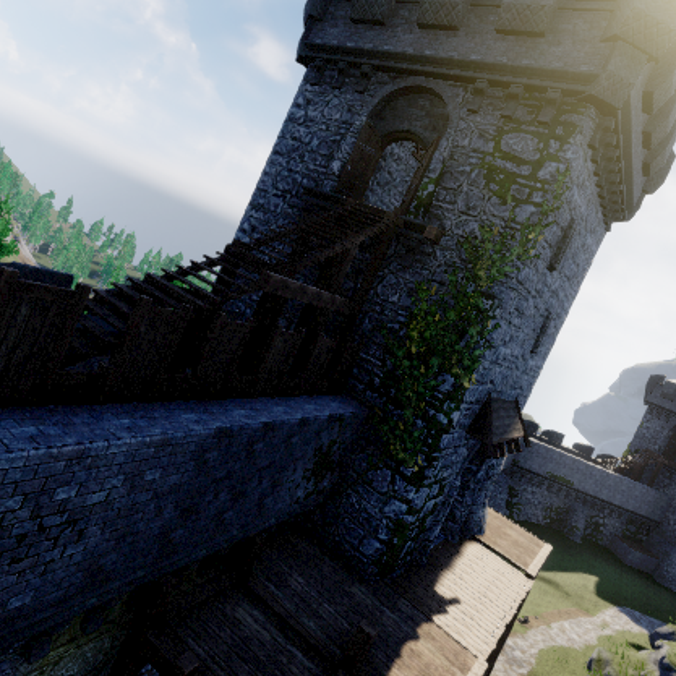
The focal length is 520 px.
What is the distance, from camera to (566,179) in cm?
1400

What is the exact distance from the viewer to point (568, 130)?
1373cm

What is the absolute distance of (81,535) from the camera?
6.92 meters

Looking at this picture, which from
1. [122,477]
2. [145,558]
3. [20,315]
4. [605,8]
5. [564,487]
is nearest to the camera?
[20,315]

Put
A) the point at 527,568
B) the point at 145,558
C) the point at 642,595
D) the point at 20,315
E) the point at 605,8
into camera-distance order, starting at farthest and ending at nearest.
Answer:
the point at 642,595 → the point at 527,568 → the point at 605,8 → the point at 145,558 → the point at 20,315

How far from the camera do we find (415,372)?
14.8 meters

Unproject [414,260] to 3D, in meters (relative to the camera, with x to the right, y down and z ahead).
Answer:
(2.18, -2.35, 15.35)

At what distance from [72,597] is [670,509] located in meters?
58.6

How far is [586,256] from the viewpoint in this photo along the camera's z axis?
2054 centimetres

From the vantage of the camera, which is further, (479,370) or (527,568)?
(527,568)

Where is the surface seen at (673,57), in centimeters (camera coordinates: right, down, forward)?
(907, -770, 1436)

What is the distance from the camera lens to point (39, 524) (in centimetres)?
616

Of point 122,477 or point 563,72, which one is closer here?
point 122,477

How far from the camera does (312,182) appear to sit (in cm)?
1735

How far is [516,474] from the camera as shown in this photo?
164 ft

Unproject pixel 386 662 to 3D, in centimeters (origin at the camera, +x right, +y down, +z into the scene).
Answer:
(95, 680, 1204)

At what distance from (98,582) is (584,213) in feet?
54.9

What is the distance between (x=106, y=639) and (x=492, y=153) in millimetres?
14469

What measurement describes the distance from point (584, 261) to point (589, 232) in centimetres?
176

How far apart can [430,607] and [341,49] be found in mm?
17287

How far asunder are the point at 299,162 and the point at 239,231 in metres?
3.34

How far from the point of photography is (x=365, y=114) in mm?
16567

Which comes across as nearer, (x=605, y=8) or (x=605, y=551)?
(x=605, y=8)
